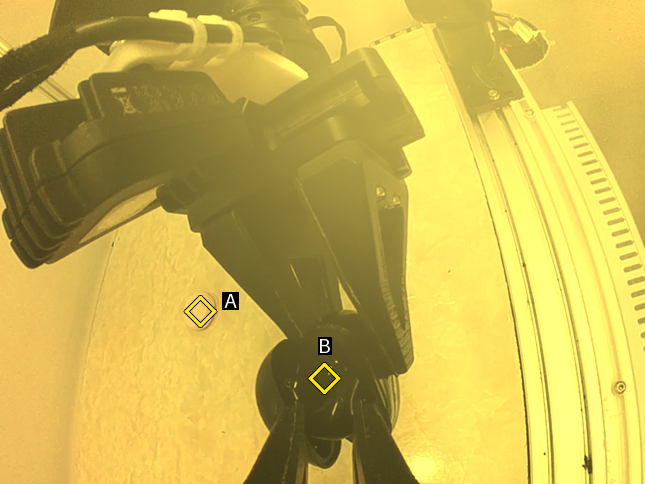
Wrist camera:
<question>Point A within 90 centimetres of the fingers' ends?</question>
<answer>Yep.</answer>
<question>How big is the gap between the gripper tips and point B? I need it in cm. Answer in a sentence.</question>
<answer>Point B is 1.4 centimetres away.</answer>
